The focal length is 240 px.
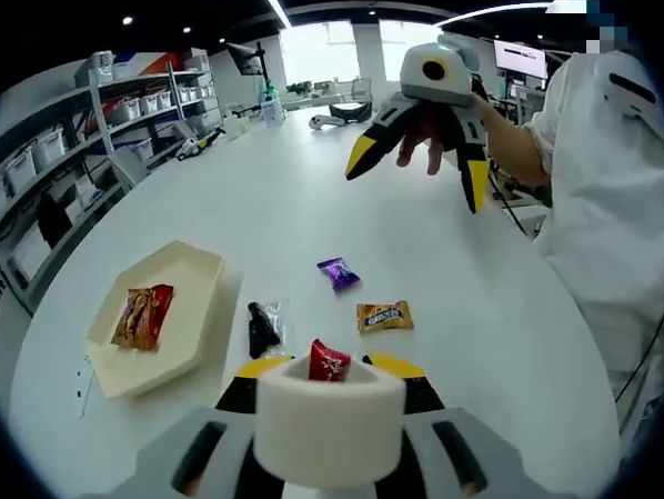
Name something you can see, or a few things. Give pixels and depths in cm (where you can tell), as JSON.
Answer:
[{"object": "purple candy", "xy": [339, 273], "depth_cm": 21.8}, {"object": "white shirt", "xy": [624, 209]}, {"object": "cream hexagonal tray", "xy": [192, 275], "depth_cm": 24.3}, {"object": "orange candy", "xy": [384, 316], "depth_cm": 17.6}, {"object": "red-orange snack packet", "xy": [141, 316], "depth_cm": 18.4}, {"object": "black candy", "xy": [262, 327], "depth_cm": 18.1}]

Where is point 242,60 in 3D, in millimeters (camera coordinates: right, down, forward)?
(-705, -1512, 1314)

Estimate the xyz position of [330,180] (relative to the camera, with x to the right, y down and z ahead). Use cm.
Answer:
(-0.3, -12.1, 40.1)

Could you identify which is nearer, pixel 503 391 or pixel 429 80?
pixel 503 391

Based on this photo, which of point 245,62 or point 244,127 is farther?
point 245,62

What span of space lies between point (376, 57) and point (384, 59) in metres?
0.181

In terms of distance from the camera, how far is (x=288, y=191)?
0.391 m

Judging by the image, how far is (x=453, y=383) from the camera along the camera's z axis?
0.429 ft

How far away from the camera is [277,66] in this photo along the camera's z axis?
12.640 feet

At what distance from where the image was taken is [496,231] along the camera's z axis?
9.73 inches

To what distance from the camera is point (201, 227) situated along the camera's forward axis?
13.53 inches

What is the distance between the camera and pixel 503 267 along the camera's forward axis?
203mm

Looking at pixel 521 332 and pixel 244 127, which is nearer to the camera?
pixel 521 332

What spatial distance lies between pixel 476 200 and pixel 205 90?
4558 mm

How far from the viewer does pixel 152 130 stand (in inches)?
89.61

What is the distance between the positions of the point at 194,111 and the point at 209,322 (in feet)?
14.487

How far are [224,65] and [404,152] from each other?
17.758ft

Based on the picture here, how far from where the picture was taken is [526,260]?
0.203 metres
